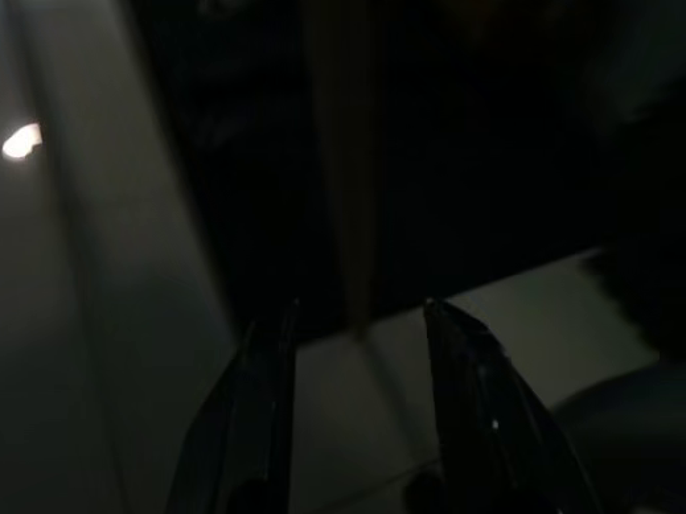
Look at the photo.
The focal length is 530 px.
Q1. Estimate the distance between the camera and the point at (69, 295). Use centimetres. Number only.
A1. 78.2

Q2. How do the point at (146, 221) and the point at (369, 468) compare, which is closer to the camera?
A2. point at (369, 468)

Q3. Please tell me the depth of the point at (134, 286) as seen from the camera. Use centimetres. Number only.
A3. 80.1

Q4. How far are the point at (98, 192) and the point at (69, 295) from each other (centimetres)? Number only.
A4. 18.7

Q5. what depth is the point at (98, 192) at
Use centimetres. Number only.
A5. 86.6

Q6. The point at (17, 295) is less than 32 centimeters from camera, true? Write 1 for yes and 0 for no.
A6. 0

